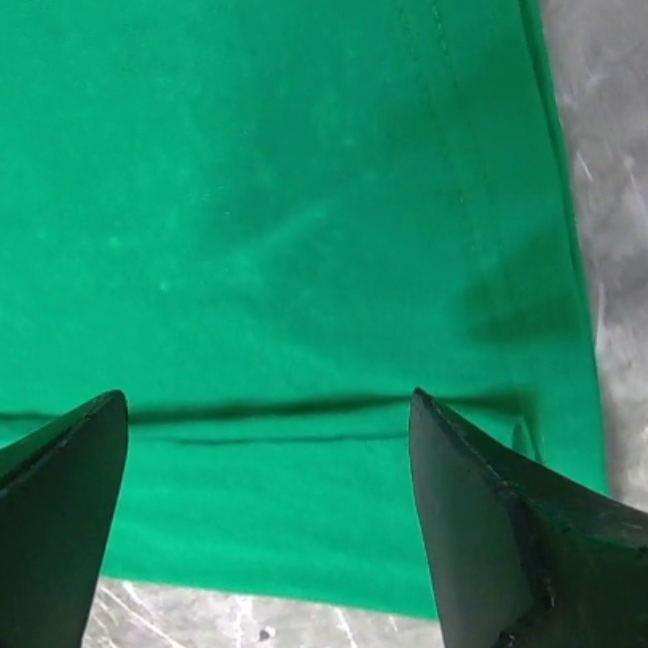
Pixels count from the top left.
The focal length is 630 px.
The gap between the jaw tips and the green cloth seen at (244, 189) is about 5 cm.
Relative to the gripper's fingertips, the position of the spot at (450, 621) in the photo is lower.
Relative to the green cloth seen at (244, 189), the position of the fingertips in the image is lower.
